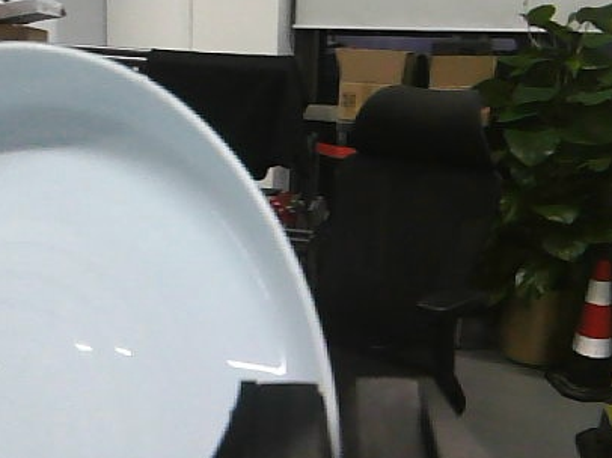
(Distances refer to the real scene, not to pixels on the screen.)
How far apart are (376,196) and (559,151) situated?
85.1 centimetres

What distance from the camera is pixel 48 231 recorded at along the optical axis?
0.587 ft

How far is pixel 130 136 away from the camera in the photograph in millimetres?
169

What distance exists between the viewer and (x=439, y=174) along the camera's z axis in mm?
1805

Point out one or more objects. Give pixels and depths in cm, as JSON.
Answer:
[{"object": "plate", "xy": [59, 344], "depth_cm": 16.9}]

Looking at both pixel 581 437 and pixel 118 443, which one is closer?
pixel 118 443

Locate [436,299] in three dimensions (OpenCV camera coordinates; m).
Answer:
(0.278, 0.149, 1.584)

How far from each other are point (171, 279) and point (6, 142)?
0.056 metres

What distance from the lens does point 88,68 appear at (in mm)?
165

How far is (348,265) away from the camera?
6.269 feet

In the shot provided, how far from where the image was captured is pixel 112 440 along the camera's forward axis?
16.0 centimetres

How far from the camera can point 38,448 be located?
164 mm

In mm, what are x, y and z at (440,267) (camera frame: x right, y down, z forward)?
(321, 91, 1769)

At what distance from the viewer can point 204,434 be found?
0.156 metres

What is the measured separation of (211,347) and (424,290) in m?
1.657

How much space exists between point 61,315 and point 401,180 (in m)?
1.719

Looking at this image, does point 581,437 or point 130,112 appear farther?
point 581,437

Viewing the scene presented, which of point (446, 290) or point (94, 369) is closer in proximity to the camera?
point (94, 369)
